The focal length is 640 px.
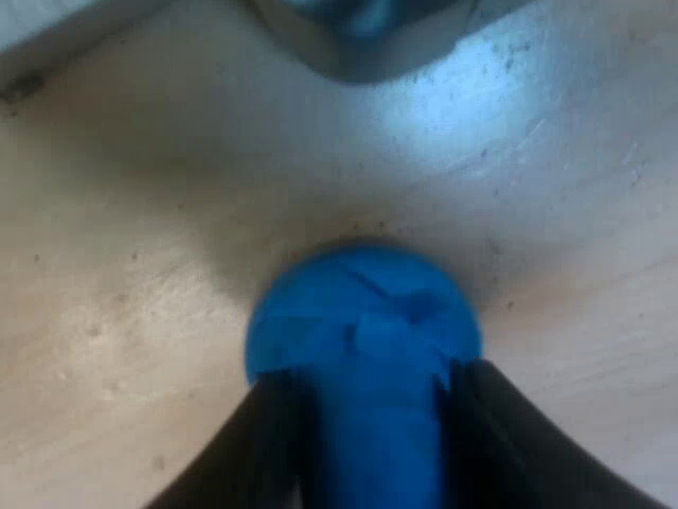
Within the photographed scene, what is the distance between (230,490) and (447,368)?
4.8cm

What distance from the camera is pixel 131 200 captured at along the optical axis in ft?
0.411

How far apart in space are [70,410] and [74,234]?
4.2 cm

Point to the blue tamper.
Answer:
(360, 318)

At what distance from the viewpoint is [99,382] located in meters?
0.141

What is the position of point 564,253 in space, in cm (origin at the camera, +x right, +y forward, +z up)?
(4.7, 13.9, 0.4)

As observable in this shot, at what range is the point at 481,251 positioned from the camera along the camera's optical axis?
137 mm

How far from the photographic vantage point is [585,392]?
0.155 meters

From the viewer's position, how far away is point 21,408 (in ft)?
0.464

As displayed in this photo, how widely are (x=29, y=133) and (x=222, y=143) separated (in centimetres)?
3.5

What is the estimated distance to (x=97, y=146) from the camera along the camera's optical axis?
0.121 m

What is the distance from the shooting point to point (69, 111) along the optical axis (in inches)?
4.63

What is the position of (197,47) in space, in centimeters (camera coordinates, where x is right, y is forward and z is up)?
(-2.7, 11.5, 4.0)

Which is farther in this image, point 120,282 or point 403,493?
point 120,282

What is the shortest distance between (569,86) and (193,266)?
82mm

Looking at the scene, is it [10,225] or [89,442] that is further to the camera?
[89,442]

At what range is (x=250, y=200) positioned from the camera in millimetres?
128

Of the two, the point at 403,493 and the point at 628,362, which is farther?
the point at 628,362
